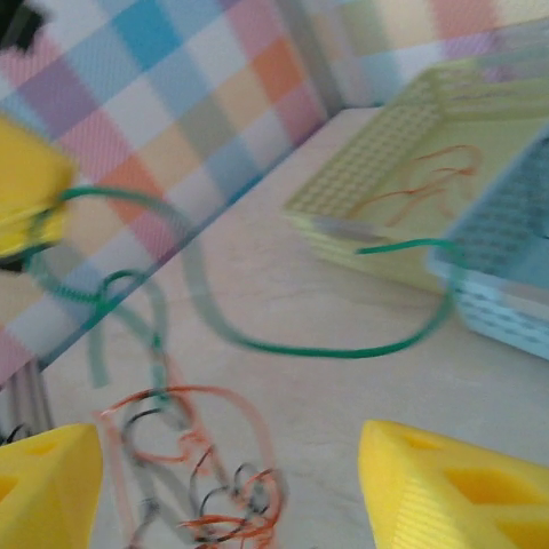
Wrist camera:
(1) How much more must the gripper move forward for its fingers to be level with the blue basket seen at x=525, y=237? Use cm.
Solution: 28.1 cm.
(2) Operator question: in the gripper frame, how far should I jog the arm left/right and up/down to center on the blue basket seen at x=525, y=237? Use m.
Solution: Right by 0.251 m, then down by 0.062 m.
